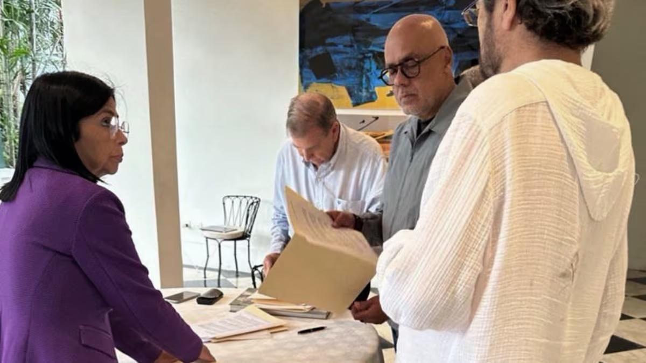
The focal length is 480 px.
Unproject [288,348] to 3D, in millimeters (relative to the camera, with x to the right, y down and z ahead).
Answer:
(-90, 433, 1238)

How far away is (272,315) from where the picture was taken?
1463mm

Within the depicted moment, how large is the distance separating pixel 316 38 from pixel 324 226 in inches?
122

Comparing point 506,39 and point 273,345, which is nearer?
point 506,39

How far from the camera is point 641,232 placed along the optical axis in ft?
15.5

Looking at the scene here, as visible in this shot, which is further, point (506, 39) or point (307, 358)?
point (307, 358)

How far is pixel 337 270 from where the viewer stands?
1.16m

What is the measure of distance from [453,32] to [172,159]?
7.91 ft

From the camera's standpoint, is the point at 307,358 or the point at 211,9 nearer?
the point at 307,358

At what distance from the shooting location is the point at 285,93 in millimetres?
4352

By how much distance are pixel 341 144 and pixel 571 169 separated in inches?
60.4

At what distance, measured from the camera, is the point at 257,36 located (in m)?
4.38

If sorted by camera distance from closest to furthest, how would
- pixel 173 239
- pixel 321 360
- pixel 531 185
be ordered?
pixel 531 185 → pixel 321 360 → pixel 173 239

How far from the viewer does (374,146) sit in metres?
2.19

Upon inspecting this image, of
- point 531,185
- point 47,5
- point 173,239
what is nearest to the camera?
point 531,185

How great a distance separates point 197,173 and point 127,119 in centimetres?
221

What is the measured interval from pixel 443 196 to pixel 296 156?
1.61 metres

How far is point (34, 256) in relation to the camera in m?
0.87

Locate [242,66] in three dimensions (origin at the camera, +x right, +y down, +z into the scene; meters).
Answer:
(-0.75, -1.07, 4.46)

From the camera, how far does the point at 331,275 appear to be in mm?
1157

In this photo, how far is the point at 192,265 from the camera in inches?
194

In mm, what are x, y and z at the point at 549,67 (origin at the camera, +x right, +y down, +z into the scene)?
(320, -161, 672)

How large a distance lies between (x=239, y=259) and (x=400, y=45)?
3.73 m
